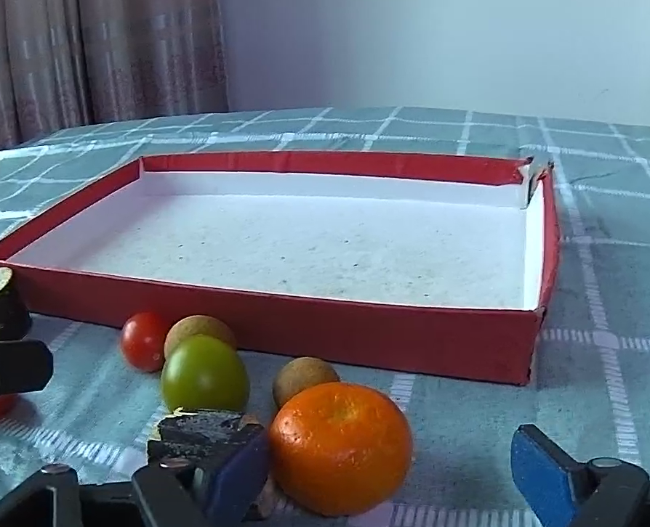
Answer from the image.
<question>distance camera pixel (x=375, y=448)
I need it in mm.</question>
<answer>Roughly 144 millimetres from the viewpoint.</answer>
<question>I want the depth gap: how far behind the orange at (x=340, y=448) is the shallow red box at (x=281, y=323)? I need it in mm.</question>
<answer>I'd say 81 millimetres.</answer>
<question>Distance from camera: which is greater, pixel (x=539, y=264) or pixel (x=467, y=356)?</question>
<answer>Pixel (x=539, y=264) is further away.</answer>
<question>What is the true 3D distance from the orange at (x=340, y=448) to pixel (x=462, y=3)? I need it in mm.</question>
<answer>Around 1115 millimetres.</answer>
<question>Depth of pixel (x=462, y=3) from the viewer? I need it in mm.</question>
<answer>I'd estimate 1037 millimetres.</answer>
